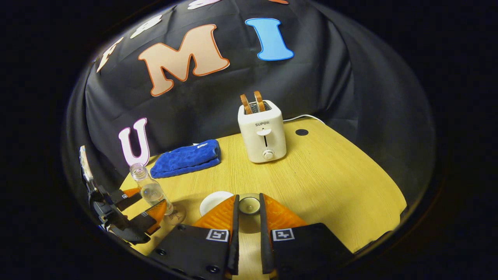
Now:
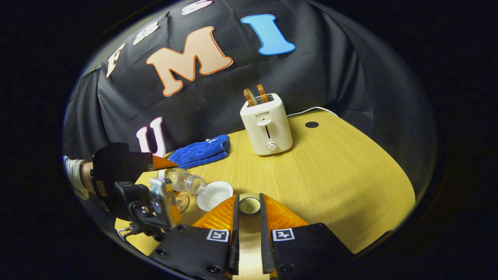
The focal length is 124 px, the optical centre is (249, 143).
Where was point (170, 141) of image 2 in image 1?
[154, 145]
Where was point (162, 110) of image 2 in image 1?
[148, 111]
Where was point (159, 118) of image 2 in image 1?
[144, 119]
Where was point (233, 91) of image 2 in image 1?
[225, 95]
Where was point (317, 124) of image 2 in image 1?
[307, 132]
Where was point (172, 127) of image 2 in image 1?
[157, 129]
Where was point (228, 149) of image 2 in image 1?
[219, 156]
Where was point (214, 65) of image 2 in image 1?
[209, 66]
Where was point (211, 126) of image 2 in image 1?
[200, 131]
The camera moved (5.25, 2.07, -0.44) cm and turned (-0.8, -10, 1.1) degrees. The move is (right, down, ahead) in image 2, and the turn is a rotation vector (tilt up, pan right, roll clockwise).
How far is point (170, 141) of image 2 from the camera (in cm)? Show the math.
Match in image 1: (154, 145)
Lens distortion: too large to triangulate
Depth ≈ 67.7 cm
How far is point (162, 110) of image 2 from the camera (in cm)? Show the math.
Match in image 1: (148, 111)
Lens distortion: too large to triangulate
Depth ≈ 54.5 cm
